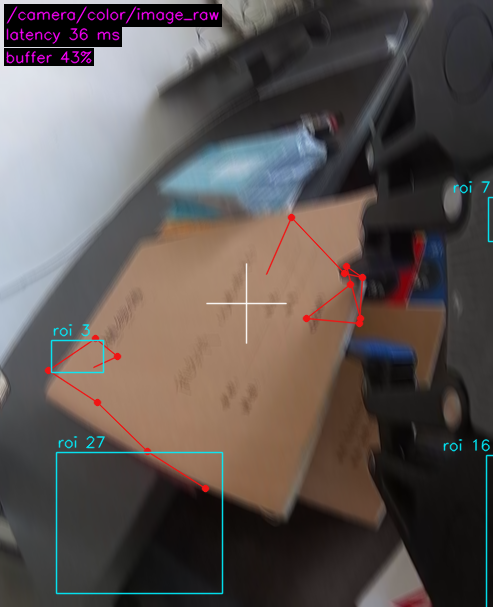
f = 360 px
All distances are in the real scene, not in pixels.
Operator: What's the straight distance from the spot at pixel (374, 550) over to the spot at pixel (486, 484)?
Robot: 223mm
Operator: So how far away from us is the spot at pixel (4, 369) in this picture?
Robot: 455mm
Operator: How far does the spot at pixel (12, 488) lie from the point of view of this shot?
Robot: 247mm
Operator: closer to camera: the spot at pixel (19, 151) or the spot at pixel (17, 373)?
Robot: the spot at pixel (17, 373)
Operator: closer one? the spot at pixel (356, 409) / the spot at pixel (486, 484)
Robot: the spot at pixel (486, 484)
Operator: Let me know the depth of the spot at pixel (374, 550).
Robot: 204mm
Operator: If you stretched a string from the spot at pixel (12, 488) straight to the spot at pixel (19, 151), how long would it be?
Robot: 523mm
